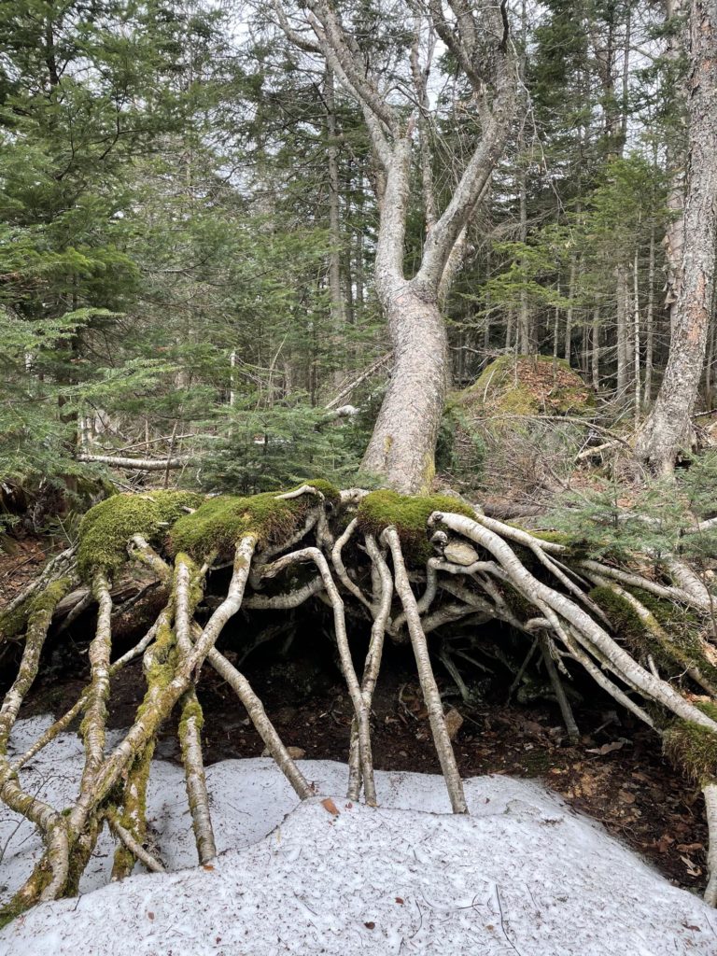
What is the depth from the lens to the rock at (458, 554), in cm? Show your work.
Edge pixels: (442, 554), (478, 554)
Actual span across the line of sight ≈ 22.8 cm
Span in the image = 478 - 442 = 36 px
Focal length ≈ 520 px
Distance = focal length × actual span / span in the image = 520 × 22.8 / 36 = 329.3 cm
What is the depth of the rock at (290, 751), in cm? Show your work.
Edge pixels: (261, 753), (306, 753)
Actual span across the line of sight ≈ 28.6 cm
Span in the image = 306 - 261 = 45 px
Distance = focal length × actual span / span in the image = 520 × 28.6 / 45 = 330.5 cm
